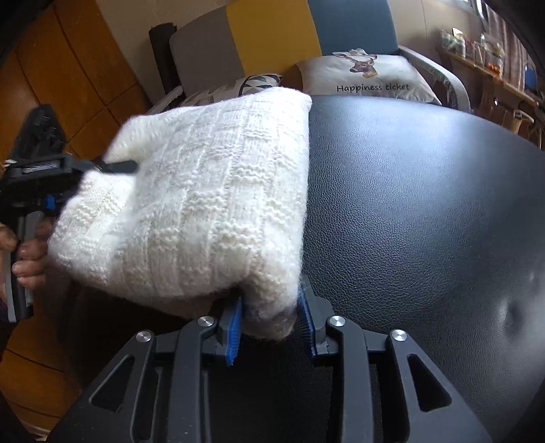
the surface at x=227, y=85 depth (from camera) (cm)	75.5
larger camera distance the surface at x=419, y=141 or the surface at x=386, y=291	surface at x=419, y=141
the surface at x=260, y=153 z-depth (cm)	11.3
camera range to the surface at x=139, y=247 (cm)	9.5
